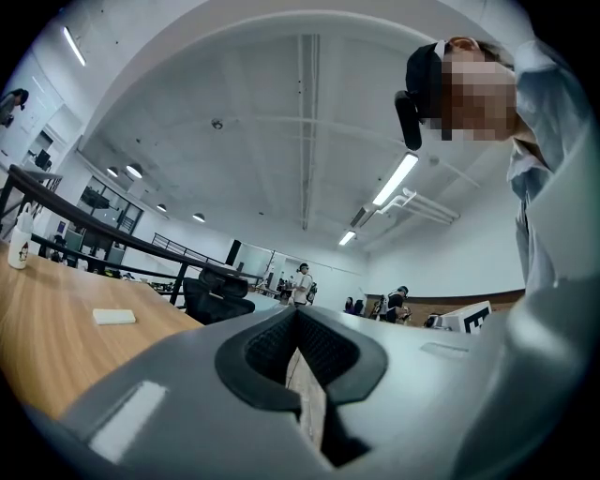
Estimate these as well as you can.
How much distance lies between point (229,312) and point (217,127), point to point (m)? No need to be exact. -> 2.4
depth from camera for point (217,127)
(in m) No need to be exact. -> 1.7
Estimate how far from the lens point (205,166) is. (in m) No need to be exact. -> 3.4
